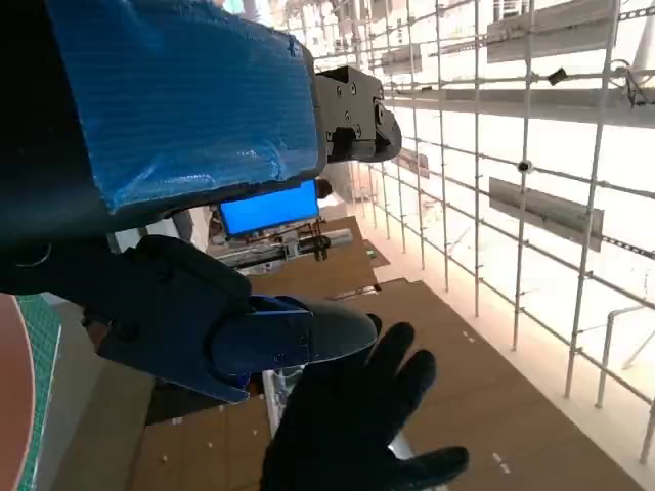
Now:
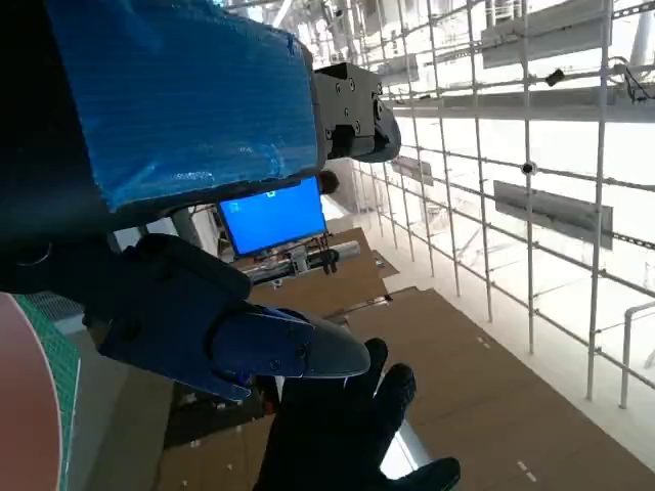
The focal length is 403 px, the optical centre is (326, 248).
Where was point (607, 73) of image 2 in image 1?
[609, 75]
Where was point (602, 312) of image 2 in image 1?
[585, 313]
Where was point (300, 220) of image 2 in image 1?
[293, 205]
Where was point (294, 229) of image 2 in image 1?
[286, 213]
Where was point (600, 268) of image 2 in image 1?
[587, 270]
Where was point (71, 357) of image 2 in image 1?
[52, 325]
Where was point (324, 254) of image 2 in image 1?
[316, 240]
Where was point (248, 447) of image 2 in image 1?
[229, 427]
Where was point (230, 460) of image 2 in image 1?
[211, 439]
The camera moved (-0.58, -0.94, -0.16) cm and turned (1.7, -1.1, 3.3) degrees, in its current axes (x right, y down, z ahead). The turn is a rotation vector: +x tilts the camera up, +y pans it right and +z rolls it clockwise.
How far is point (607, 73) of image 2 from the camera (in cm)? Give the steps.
Match in image 1: (609, 75)
Lens distortion: small
With the camera's turn undone = (609, 75) rotated by (-1.7, 1.1, -3.3) degrees = (607, 71)
Parallax in y = 71 - 73 = -2 px, too small to triangulate
Depth by eye ≈ 210.0 cm
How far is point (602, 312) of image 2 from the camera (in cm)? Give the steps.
Match in image 1: (585, 313)
Lens distortion: small
With the camera's turn undone = (585, 313) rotated by (-1.7, 1.1, -3.3) degrees = (601, 311)
Parallax in x = 601 - 602 = -1 px, too small to triangulate
Depth by eye ≈ 269.5 cm
